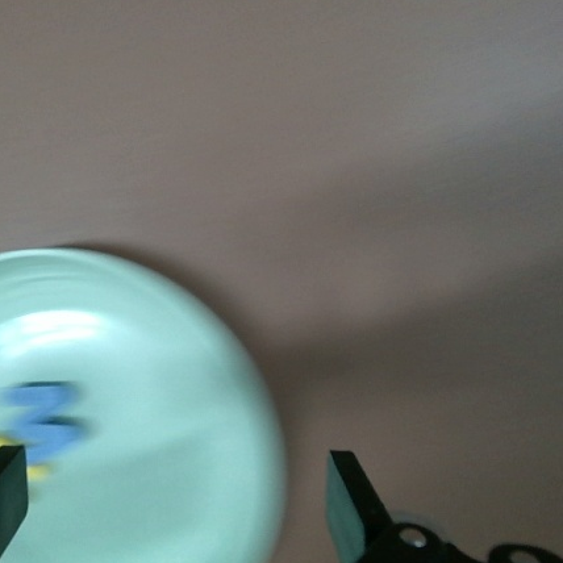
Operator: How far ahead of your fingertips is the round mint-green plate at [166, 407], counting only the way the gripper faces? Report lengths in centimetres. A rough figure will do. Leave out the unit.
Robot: 8
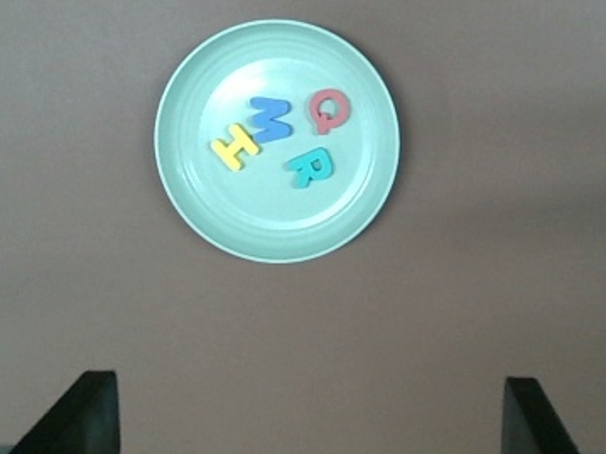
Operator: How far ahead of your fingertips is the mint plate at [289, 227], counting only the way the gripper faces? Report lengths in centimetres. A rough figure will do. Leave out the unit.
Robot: 39
